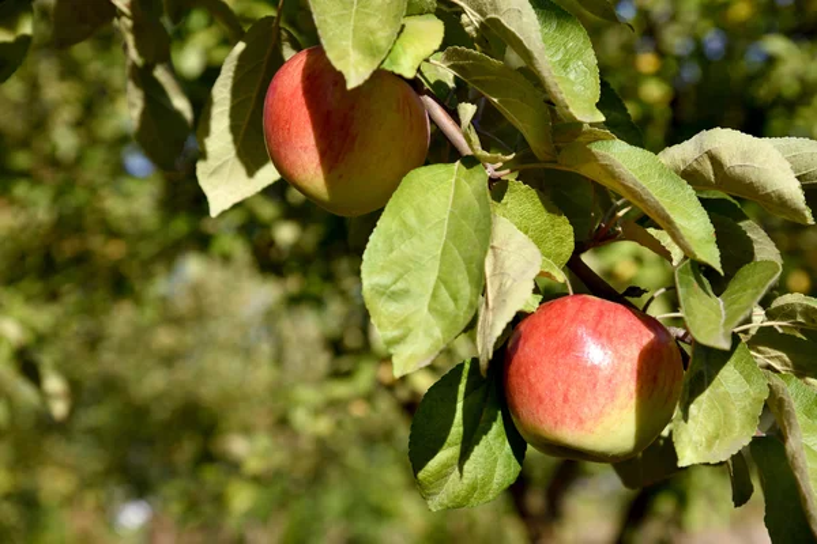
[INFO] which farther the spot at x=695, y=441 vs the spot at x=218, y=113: spot at x=218, y=113
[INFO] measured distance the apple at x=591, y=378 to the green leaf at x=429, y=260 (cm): 9
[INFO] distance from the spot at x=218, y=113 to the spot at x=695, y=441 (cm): 32
